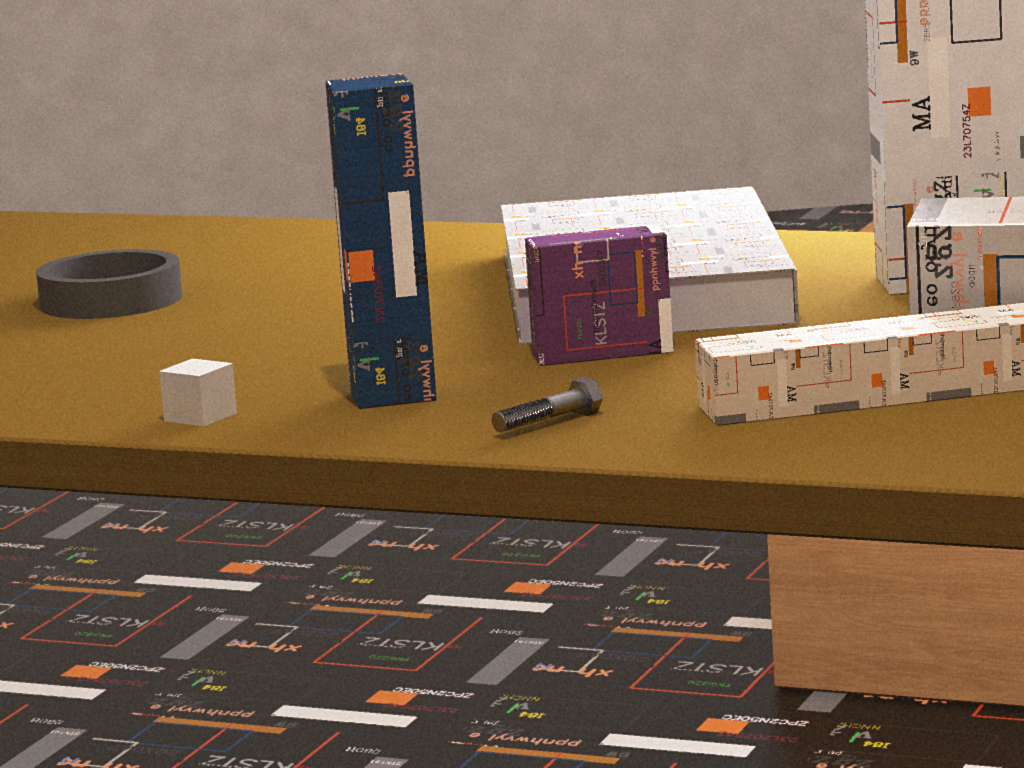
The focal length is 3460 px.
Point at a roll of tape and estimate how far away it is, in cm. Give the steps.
Location: (109, 283)
Edge pixels: (38, 291), (180, 276)
Size in the image = sqrt((180 - 38)^2 + (291 - 276)^2) = 143 px
Actual size: about 9.1 cm
Distance from the camera = focal length * actual size / size in the image = 3460 * 9.1 / 143 = 220.2 cm
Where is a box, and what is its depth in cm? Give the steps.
Location: (381, 240)
Edge pixels: (368, 77), (395, 404)
Size in the image = sqrt((395 - 368)^2 + (404 - 77)^2) = 328 px
Actual size: about 18.4 cm
Distance from the camera = focal length * actual size / size in the image = 3460 * 18.4 / 328 = 194.1 cm
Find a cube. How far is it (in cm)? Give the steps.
Location: (198, 392)
Edge pixels: (162, 395), (234, 389)
Size in the image = sqrt((234 - 162)^2 + (395 - 389)^2) = 72 px
Actual size: about 4.0 cm
Distance from the camera = focal length * actual size / size in the image = 3460 * 4.0 / 72 = 192.2 cm
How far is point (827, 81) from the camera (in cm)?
551.3
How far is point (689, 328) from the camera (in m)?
2.066
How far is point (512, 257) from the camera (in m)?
2.136
